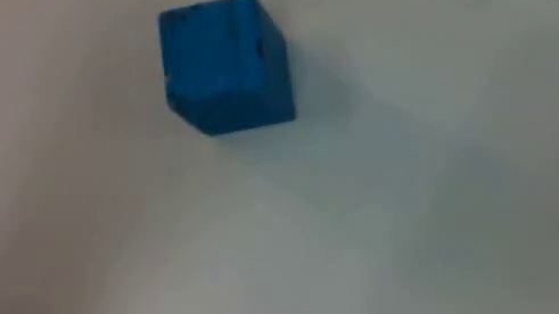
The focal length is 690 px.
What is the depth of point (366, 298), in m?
0.345
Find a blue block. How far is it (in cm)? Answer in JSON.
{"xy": [223, 48], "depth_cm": 32.4}
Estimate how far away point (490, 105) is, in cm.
35.1
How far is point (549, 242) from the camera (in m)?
0.336
